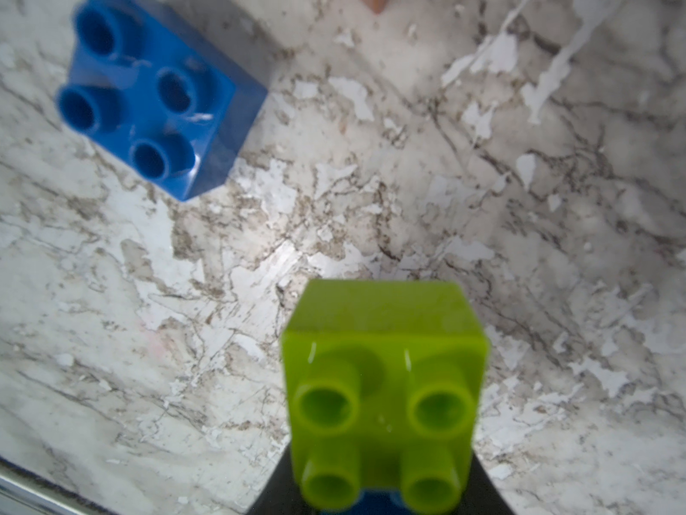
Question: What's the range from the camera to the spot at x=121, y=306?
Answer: The spot at x=121, y=306 sits about 12.1 centimetres away.

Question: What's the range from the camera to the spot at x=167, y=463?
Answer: The spot at x=167, y=463 sits about 16.3 centimetres away.

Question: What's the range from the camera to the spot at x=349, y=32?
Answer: The spot at x=349, y=32 sits about 7.3 centimetres away.

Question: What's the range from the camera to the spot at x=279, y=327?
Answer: The spot at x=279, y=327 sits about 11.5 centimetres away.

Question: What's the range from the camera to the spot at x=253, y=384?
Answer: The spot at x=253, y=384 sits about 13.0 centimetres away.

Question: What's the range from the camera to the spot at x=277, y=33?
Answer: The spot at x=277, y=33 sits about 7.6 centimetres away.

